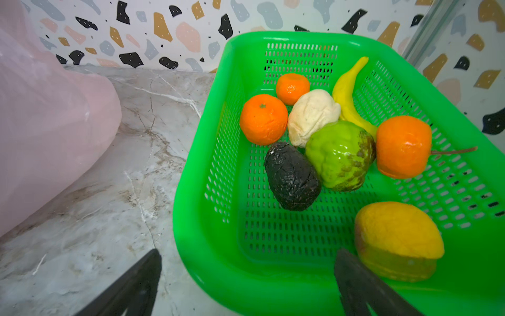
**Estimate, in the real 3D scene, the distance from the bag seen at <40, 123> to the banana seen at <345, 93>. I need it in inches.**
16.0 inches

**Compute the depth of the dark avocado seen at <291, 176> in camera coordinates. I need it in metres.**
0.181 metres

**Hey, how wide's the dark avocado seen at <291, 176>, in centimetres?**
5.1 centimetres

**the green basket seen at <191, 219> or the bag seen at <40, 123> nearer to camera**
the green basket

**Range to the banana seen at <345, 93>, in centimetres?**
31.1 centimetres

